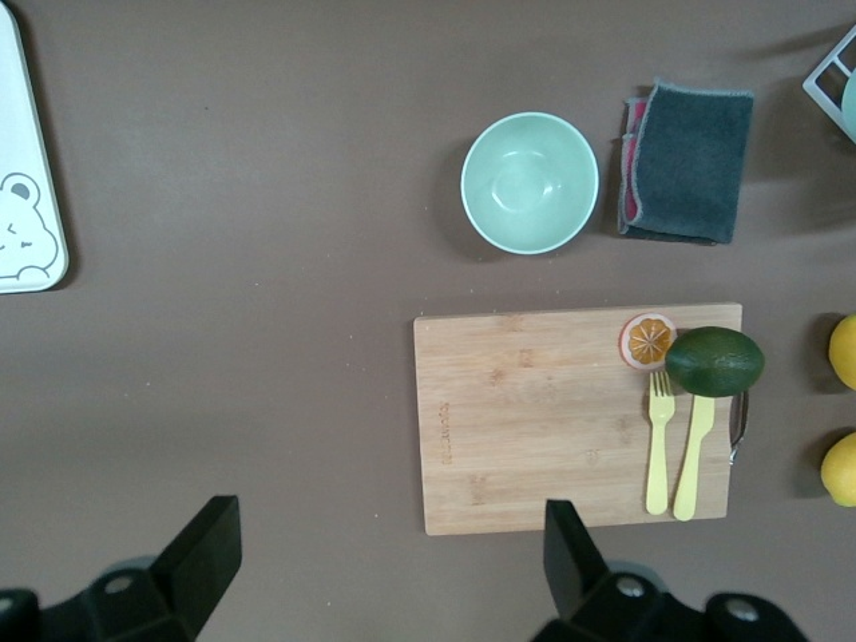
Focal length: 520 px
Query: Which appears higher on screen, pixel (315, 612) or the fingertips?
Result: The fingertips are higher in the picture.
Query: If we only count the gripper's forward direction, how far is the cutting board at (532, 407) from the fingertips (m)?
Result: 0.358 meters forward.
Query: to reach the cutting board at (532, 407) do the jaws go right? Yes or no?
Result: yes
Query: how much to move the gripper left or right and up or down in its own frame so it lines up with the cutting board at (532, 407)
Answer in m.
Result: Move the gripper 0.118 meters right and 0.068 meters down.
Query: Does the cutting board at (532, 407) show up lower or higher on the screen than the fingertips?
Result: In the photo, the cutting board at (532, 407) appears higher than the fingertips.
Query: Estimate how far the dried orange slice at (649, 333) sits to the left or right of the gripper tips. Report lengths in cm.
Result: About 22.9 centimeters right.
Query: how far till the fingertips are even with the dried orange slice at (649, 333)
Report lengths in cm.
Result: Around 34.7 centimeters to go.
